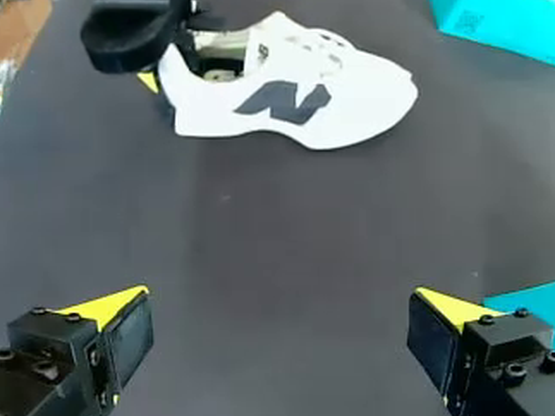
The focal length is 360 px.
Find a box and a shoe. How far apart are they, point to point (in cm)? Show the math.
Box: at (538, 16), depth ≈ 44.1 cm
Shoe: at (289, 79), depth ≈ 33.9 cm
Difference in the image plane ≈ 43.6 cm
Depth difference = 44.1 − 33.9 = 10.2 cm
Straight-line distance = √(difference in the image plane² + depth difference²) = √(43.6² + 10.2²) = 44.8 cm
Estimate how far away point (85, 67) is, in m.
0.436
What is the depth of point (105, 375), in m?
0.073
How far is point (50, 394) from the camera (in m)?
0.048
